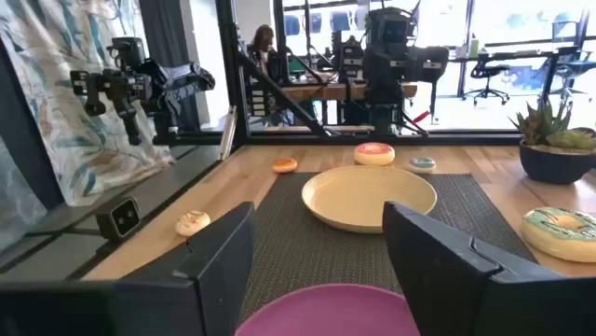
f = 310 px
<question>In the direction the gripper is pointing, how far off is the purple plate at pixel <338, 309>?
[a] 63 millimeters [b] 124 millimeters [c] 16 millimeters [d] 32 millimeters</question>
<answer>[b]</answer>
<question>Along the hand's up/down axis, how far is the purple plate at pixel <338, 309> from the gripper's pointing line?
[a] 167 millimeters down [b] 167 millimeters up</question>
<answer>[a]</answer>
<question>you're the gripper. is the cream plate at pixel <346, 194> less than 900 millimeters from your fingertips?
[a] Yes [b] No</question>
<answer>[a]</answer>
<question>How far laterally do the gripper fingers have to travel to be aligned with the purple plate at pixel <338, 309>?
[a] 29 millimeters left [b] 29 millimeters right</question>
<answer>[b]</answer>
